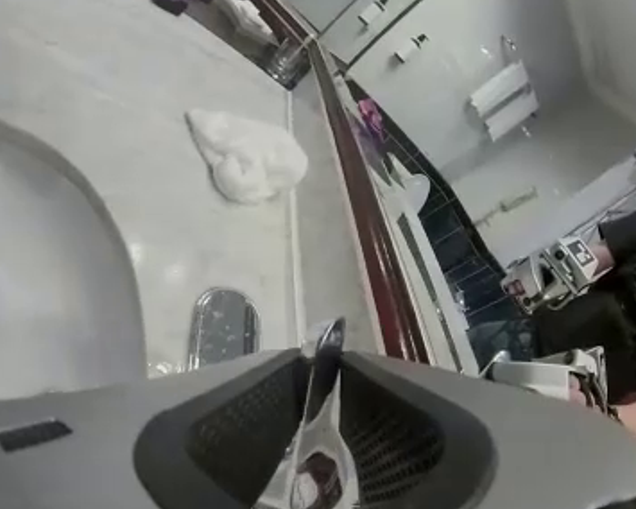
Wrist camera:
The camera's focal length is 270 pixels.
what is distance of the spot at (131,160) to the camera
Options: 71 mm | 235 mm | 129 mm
235 mm
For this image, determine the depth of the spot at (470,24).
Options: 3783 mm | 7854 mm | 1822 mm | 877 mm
877 mm
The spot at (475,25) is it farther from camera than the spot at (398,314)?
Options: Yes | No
Yes
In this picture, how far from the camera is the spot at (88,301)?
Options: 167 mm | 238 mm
167 mm
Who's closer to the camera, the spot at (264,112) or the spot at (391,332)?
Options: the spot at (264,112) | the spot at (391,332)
the spot at (391,332)
